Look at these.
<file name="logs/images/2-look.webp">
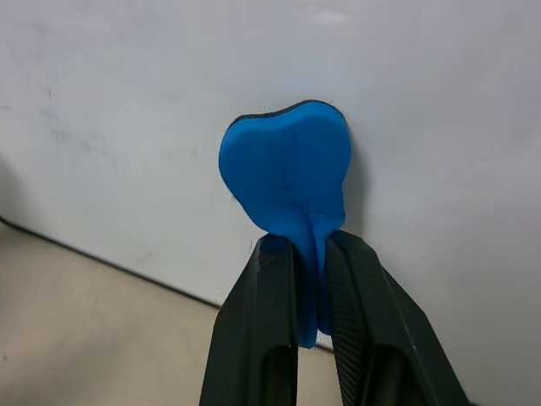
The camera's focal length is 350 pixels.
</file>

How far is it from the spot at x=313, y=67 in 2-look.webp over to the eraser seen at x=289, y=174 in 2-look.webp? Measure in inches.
Around 1.1 inches.
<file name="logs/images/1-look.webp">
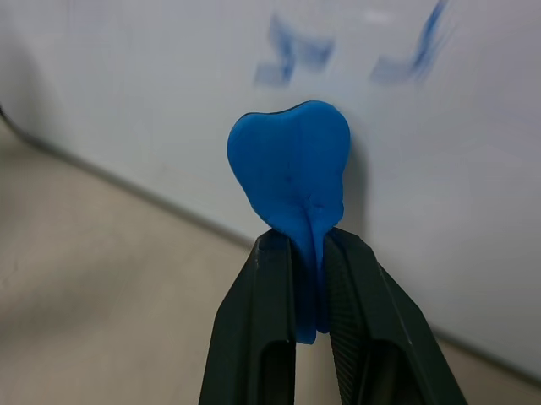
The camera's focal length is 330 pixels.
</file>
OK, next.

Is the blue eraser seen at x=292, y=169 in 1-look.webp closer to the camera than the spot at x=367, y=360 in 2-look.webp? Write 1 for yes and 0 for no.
0
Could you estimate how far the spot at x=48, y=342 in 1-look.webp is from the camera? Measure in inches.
Around 5.0 inches.
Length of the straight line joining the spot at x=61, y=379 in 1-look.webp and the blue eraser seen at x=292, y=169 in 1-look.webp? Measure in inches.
Around 4.5 inches.
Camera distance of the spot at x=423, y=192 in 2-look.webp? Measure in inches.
Around 4.0 inches.
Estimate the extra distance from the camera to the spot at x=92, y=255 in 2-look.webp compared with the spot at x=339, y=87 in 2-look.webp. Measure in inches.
Around 3.8 inches.
